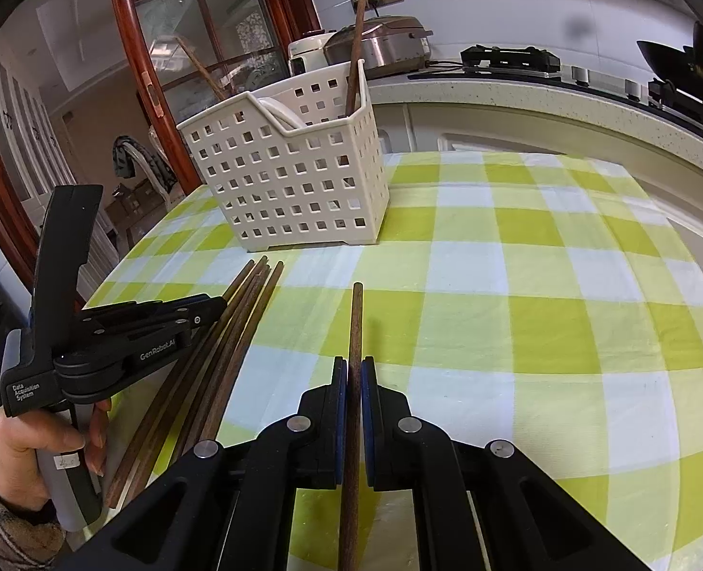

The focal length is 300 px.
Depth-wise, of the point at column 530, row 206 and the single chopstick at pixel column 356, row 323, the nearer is the single chopstick at pixel column 356, row 323.
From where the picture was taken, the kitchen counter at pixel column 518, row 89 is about 31 centimetres away.
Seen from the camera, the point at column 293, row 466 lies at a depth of 6 centimetres.
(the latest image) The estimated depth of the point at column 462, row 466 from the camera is 6 centimetres.
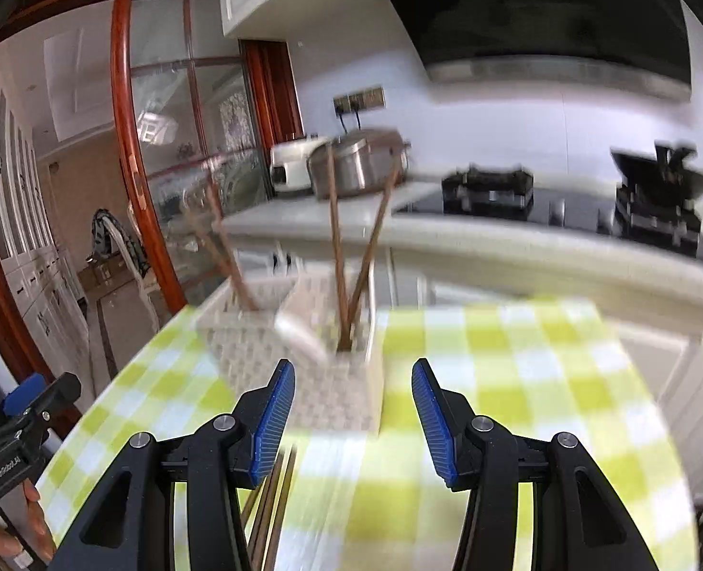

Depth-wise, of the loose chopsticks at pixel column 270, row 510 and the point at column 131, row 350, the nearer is the loose chopsticks at pixel column 270, row 510.
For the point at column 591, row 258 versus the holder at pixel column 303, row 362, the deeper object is the point at column 591, row 258.
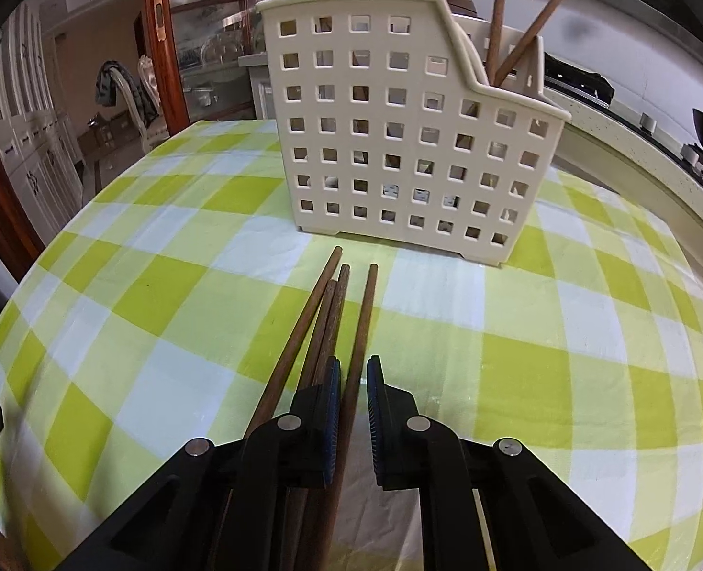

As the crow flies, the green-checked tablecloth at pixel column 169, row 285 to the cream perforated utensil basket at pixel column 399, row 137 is 16 centimetres.
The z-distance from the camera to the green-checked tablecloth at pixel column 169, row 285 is 17 centimetres.
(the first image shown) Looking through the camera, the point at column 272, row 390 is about 16 centimetres away.
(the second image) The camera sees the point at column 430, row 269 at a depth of 56 centimetres.
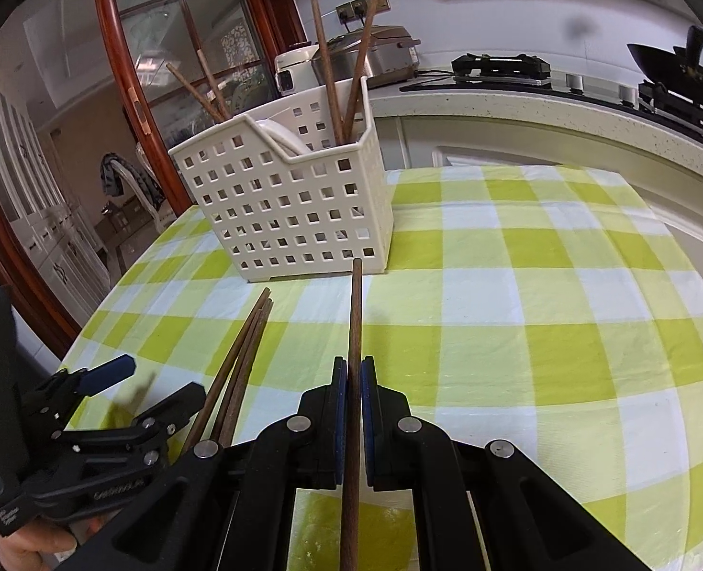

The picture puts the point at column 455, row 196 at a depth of 31 centimetres.
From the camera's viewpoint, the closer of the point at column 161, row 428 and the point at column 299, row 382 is the point at column 161, row 428.
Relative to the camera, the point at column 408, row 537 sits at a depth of 10 centimetres.
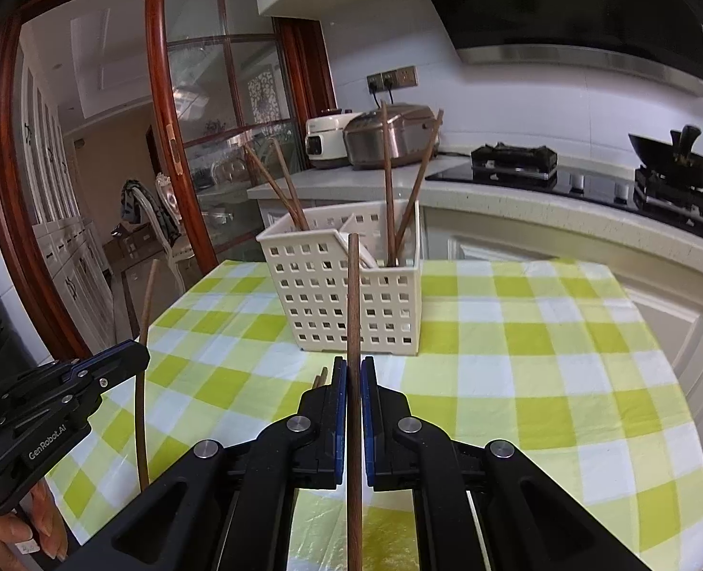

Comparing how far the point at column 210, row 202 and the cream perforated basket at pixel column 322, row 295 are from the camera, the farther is the point at column 210, row 202.
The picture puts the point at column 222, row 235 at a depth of 123 centimetres.
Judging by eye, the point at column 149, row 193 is 175 centimetres from the camera.
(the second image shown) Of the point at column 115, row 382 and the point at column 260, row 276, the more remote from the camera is the point at column 115, row 382.
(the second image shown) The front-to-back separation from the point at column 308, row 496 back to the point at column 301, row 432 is 7 centimetres.
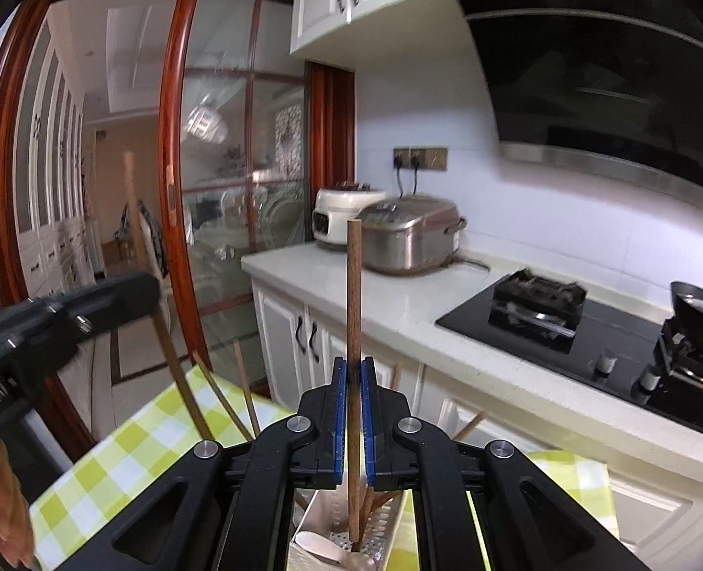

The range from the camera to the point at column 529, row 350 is 45 centimetres.
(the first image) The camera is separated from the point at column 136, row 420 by 16 centimetres.
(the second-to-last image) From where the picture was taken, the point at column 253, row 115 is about 118 centimetres away.
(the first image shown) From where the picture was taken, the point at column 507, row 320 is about 16 centimetres away.
